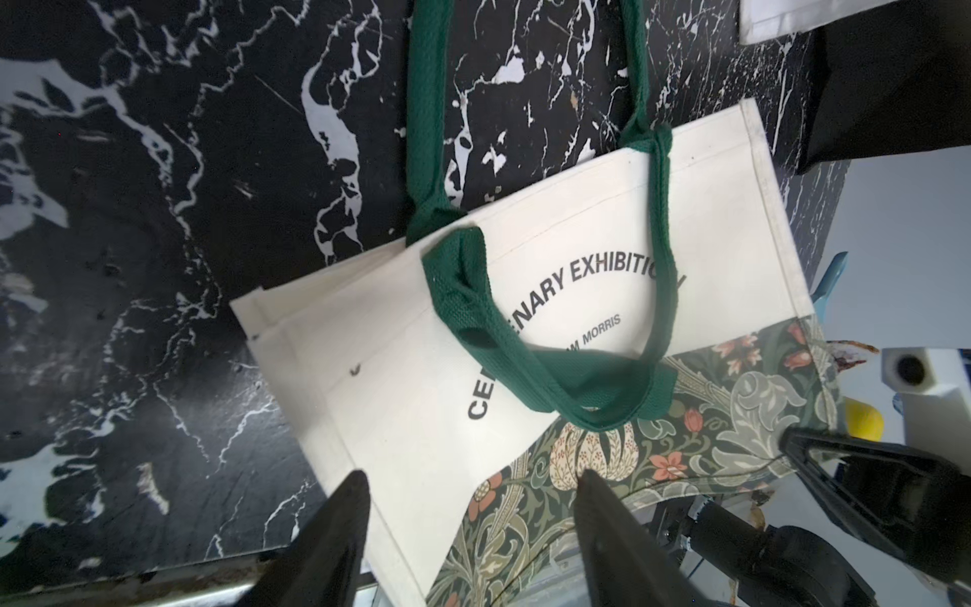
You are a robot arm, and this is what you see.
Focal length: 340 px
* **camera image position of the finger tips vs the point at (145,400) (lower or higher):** lower
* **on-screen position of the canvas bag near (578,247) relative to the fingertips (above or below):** above
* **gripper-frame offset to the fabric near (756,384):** right by 22.9 cm; down by 9.6 cm; forward by 15.2 cm
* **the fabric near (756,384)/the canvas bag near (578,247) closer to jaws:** canvas bag
